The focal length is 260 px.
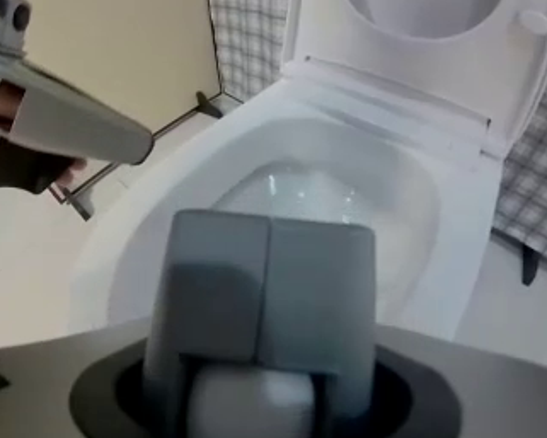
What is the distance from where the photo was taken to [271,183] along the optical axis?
44.1 cm

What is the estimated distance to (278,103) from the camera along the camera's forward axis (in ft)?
1.208

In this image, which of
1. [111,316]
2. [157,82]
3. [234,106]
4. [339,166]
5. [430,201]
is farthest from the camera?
[234,106]

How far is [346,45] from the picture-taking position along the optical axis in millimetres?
324

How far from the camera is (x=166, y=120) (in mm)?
973

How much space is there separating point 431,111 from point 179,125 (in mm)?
993

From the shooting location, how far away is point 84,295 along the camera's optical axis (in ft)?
0.631

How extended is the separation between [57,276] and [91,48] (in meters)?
0.712

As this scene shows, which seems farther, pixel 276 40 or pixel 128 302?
pixel 276 40

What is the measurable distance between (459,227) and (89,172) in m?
1.029

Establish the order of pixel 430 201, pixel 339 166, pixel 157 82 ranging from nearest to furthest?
pixel 430 201 < pixel 339 166 < pixel 157 82

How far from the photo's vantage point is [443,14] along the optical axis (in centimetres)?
24.7

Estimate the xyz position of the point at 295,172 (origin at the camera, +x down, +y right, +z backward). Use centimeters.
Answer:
(-8.0, 3.9, -44.4)

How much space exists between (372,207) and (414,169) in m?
0.118

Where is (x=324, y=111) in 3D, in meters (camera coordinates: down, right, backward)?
(-0.157, 0.077, -0.354)

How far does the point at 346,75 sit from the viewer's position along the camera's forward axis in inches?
13.85

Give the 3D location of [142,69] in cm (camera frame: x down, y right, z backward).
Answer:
(-53.7, -47.9, -77.0)

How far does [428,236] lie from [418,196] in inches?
2.91

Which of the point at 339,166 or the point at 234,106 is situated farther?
the point at 234,106

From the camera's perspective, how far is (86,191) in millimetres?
793

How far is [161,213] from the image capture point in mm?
262

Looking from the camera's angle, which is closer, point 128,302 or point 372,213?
point 128,302

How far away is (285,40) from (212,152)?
24.5 centimetres
